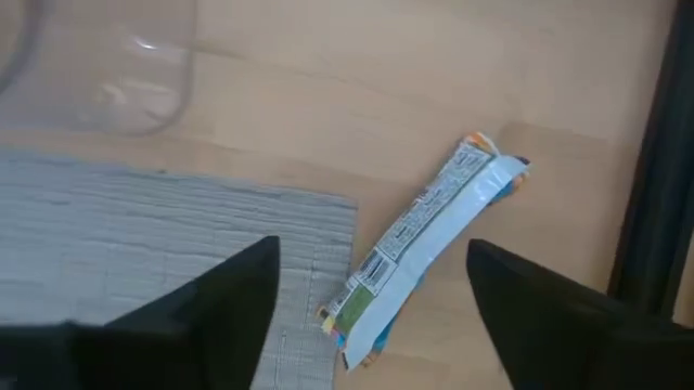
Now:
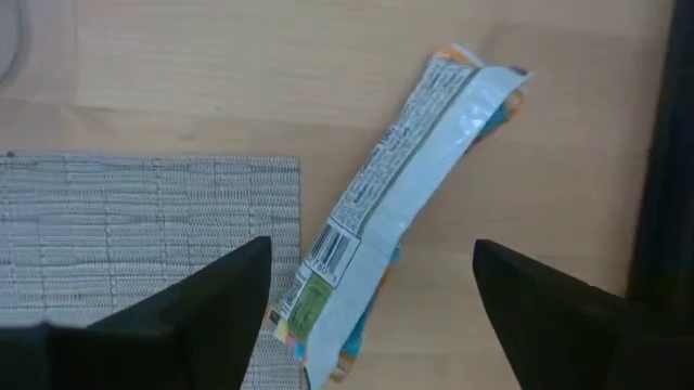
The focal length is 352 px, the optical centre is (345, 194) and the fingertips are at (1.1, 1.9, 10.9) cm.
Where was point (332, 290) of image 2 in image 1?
[373, 298]
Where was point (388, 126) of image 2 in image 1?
[426, 186]
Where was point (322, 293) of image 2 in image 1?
[365, 299]
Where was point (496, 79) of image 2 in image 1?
[506, 165]
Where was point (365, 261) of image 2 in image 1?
[399, 281]
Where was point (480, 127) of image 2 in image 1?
[492, 196]
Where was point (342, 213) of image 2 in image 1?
[386, 244]
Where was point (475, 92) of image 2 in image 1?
[490, 172]
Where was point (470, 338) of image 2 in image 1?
[470, 355]
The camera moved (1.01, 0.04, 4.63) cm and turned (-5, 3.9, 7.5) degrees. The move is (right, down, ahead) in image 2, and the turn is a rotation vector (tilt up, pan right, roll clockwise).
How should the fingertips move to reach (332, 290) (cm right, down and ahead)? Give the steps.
In image 1: (373, 298)
Lens distortion: small
Without the rotation = (373, 298) rotated by (5, -3.9, -7.5) degrees = (360, 262)
Parallax in x = 360 - 332 = 28 px
Pixels from centre = 360 - 345 = 15 px
Depth = (focal length * move right - pixels from centre * move ahead) / parallax = (352 * 1.01 - 15 * 4.63) / 28 = (355.52 - 69.45) / 28 = 286.07 / 28 = 10.2 cm
Right of the camera = (x - centre x) * depth / focal length = (332 - 345) * 10.2 / 352 = -0.4 cm
Down from the camera = (y - centre y) * depth / focal length = (290 - 194) * 10.2 / 352 = 2.8 cm
From the fingertips = (right, down, depth) - fingertips = (-0.4, 2.8, 10.2) - (1.1, 1.9, 10.9) = (-1.5, 0.9, -0.7) cm
Between the fingers? yes
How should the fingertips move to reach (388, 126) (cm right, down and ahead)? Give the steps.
In image 1: (426, 186)
Lens distortion: small
Without the rotation = (426, 186) rotated by (5, -3.9, -7.5) degrees = (398, 147)
Parallax in y = 147 - 126 = 21 px
Pixels from centre = 147 - 194 = -47 px
Depth = (focal length * move down - pixels from centre * move ahead) / parallax = (352 * 0.04 - (-47) * 4.63) / 21 = (14.08 - (-217.61)) / 21 = 231.69 / 21 = 11.0 cm
Right of the camera = (x - centre x) * depth / focal length = (388 - 345) * 11.0 / 352 = 1.3 cm
Down from the camera = (y - centre y) * depth / focal length = (126 - 194) * 11.0 / 352 = -2.1 cm
From the fingertips = (right, down, depth) - fingertips = (1.3, -2.1, 11.0) - (1.1, 1.9, 10.9) = (0.2, -4.0, 0.1) cm
Between the fingers? no
